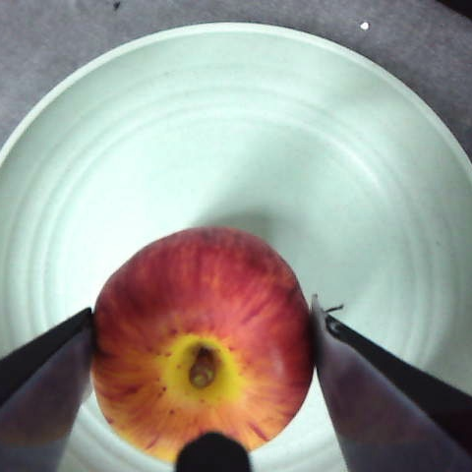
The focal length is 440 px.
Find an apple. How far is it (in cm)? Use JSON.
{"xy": [201, 339], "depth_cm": 11.5}
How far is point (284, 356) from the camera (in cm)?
11.5
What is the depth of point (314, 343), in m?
0.12
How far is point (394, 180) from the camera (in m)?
0.18
